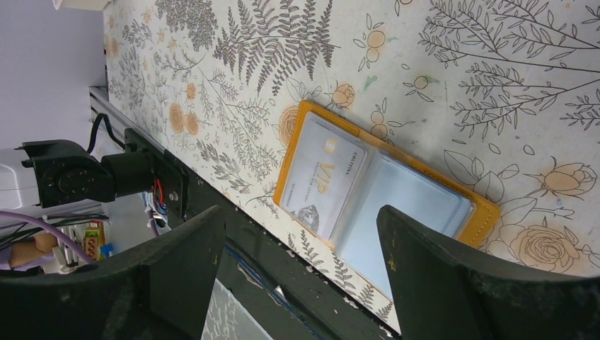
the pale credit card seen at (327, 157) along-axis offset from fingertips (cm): 7.7
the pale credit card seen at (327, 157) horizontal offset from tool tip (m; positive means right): +0.020
